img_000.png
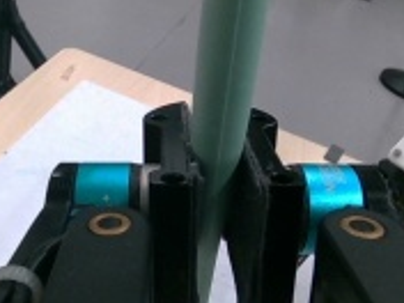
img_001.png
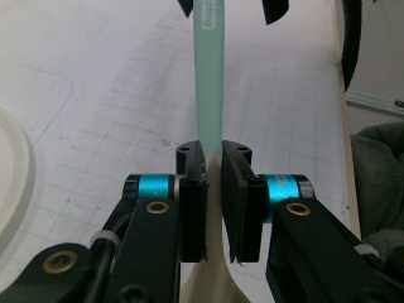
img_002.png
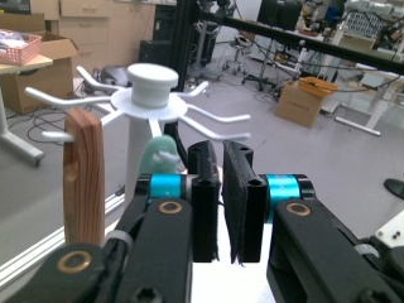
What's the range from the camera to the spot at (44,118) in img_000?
~628 mm
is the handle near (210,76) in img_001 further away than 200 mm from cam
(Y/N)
N
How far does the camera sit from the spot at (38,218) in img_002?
~1307 mm
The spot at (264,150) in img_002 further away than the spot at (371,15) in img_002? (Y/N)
N
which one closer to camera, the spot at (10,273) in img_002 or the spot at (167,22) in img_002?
the spot at (10,273) in img_002
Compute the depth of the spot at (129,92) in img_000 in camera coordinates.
~738 mm
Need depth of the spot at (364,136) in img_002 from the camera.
~3060 mm
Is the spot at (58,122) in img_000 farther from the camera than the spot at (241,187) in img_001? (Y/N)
Y
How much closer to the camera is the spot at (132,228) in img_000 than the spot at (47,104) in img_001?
192 mm
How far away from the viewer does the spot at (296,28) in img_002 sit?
~3943 mm
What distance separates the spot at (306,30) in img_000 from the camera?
~2711 mm
